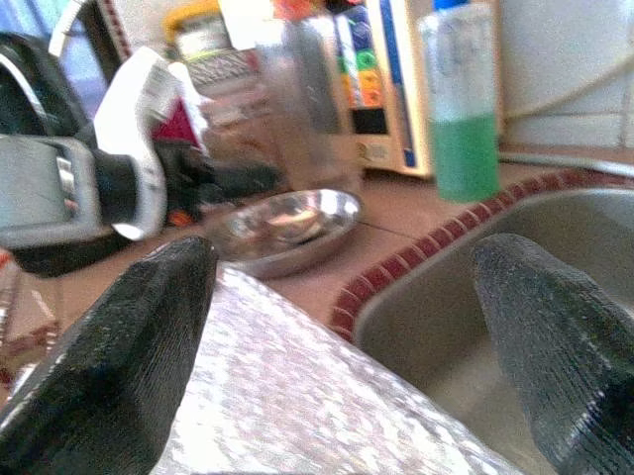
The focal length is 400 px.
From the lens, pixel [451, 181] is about 390 mm away.
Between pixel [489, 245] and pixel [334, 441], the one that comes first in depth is pixel [489, 245].
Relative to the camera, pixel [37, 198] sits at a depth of 204 mm.
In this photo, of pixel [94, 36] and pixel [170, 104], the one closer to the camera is pixel [170, 104].
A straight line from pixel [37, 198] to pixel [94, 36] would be 763 mm long.
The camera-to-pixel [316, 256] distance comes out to 339 mm.
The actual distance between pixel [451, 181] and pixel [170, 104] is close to 265 mm.
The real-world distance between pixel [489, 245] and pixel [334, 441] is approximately 114 mm.
